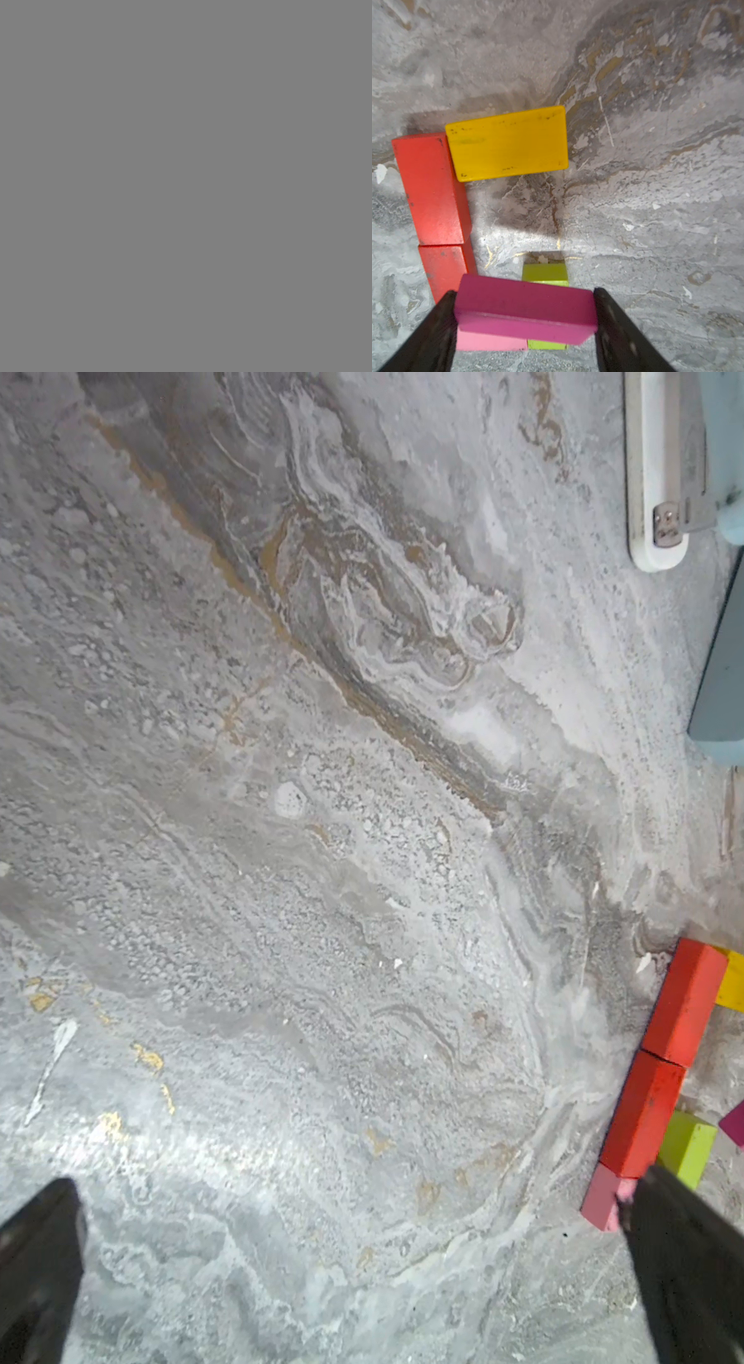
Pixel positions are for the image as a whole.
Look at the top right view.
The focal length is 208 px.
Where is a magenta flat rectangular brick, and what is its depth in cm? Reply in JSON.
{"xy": [524, 308], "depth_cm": 8.3}
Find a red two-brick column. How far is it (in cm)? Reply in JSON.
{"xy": [433, 209], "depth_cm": 11.8}
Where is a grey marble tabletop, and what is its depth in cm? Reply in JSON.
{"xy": [691, 193], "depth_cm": 12.2}
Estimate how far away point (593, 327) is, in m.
0.085
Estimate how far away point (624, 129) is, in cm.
11.2
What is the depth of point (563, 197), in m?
0.128
